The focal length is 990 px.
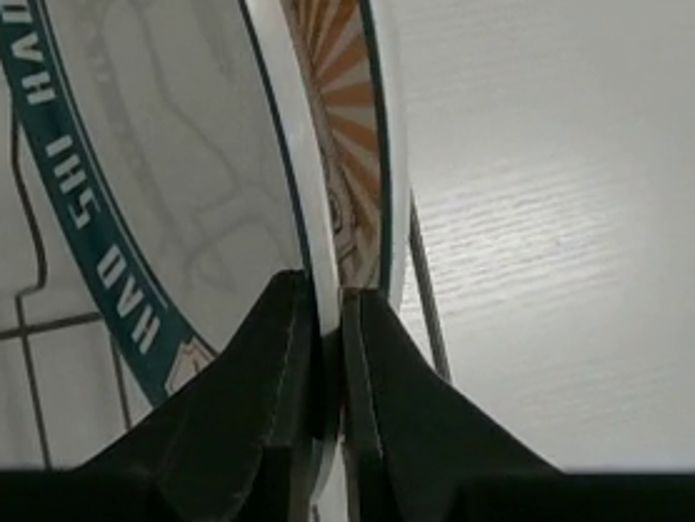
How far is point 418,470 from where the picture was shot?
3.21 inches

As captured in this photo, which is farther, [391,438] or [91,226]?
[91,226]

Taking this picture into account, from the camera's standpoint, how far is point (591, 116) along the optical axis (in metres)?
0.421

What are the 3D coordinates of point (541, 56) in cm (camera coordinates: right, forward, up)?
(8.3, 41.8, 8.8)

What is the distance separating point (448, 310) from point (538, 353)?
0.042 m

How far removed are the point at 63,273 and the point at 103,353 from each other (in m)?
0.034

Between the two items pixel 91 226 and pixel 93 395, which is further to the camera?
pixel 93 395

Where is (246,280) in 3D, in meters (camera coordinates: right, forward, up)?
(-0.020, 0.201, -0.004)

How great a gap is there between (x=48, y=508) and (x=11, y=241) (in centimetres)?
35.7

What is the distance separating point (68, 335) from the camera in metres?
0.376

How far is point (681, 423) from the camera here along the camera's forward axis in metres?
0.422

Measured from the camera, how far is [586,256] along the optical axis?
0.417 m

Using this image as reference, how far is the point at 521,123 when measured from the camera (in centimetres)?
41.5

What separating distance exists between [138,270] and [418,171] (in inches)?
7.36

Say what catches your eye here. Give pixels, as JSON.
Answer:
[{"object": "teal-rimmed plate", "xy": [121, 31]}, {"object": "orange sunburst plate", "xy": [326, 68]}]

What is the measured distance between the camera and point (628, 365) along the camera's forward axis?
41.9 cm

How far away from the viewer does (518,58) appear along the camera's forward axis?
0.416 meters

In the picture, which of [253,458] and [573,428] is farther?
[573,428]
